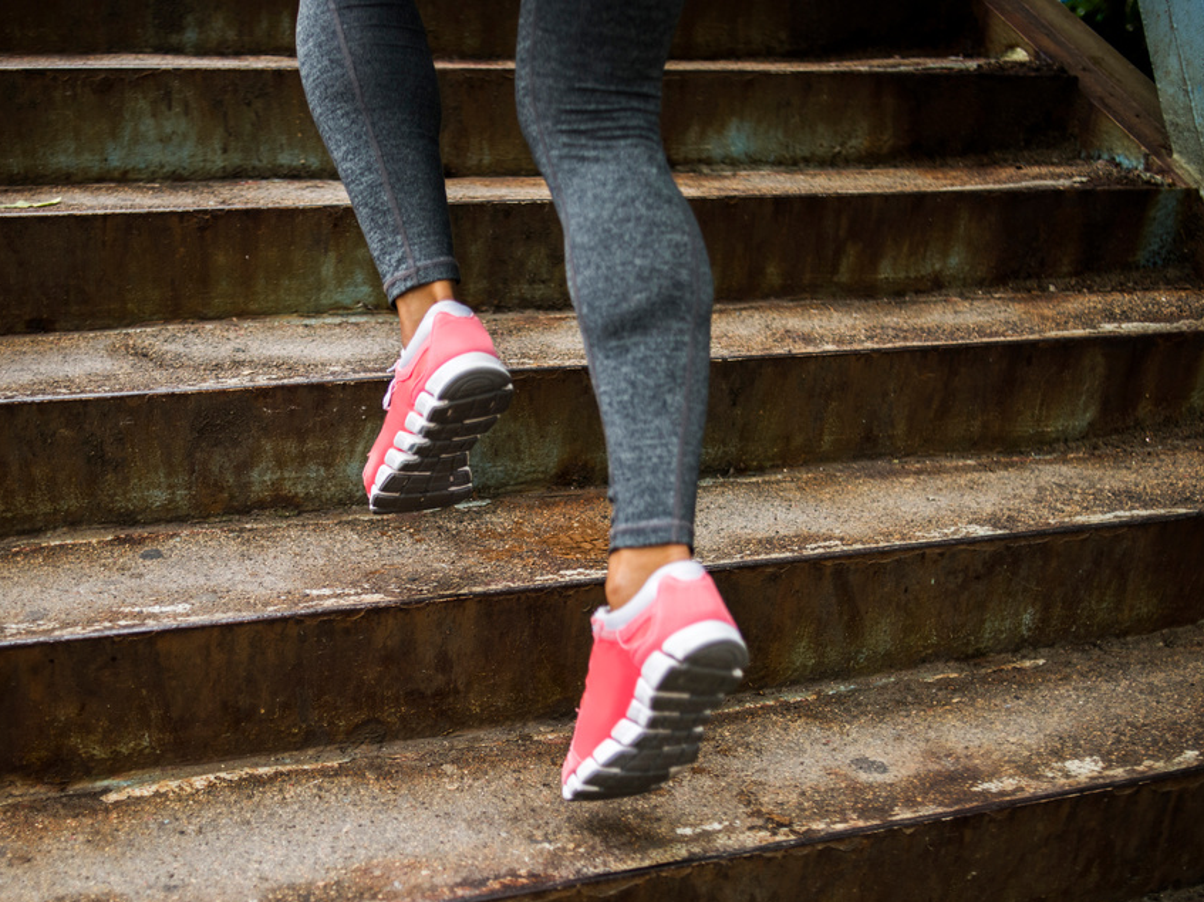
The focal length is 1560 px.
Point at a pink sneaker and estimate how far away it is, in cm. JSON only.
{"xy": [653, 685], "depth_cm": 126.4}
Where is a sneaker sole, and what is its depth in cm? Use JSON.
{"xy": [664, 713], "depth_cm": 128.7}
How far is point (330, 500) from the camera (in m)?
1.846
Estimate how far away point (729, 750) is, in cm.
164.3
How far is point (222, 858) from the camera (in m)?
1.435
